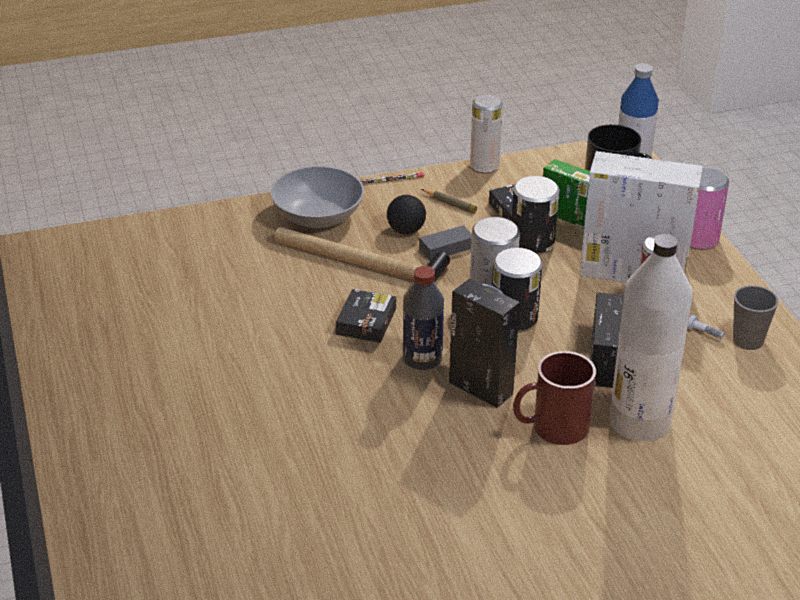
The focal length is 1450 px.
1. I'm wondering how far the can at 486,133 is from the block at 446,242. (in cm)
approx. 26 centimeters
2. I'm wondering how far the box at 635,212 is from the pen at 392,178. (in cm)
approx. 50 centimeters
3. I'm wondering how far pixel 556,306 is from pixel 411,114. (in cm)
approx. 231 centimeters
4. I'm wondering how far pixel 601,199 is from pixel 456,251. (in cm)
approx. 27 centimeters
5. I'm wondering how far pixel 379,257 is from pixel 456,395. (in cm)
approx. 33 centimeters
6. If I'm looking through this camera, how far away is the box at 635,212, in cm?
approx. 224 centimeters
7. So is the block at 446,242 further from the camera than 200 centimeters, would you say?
yes
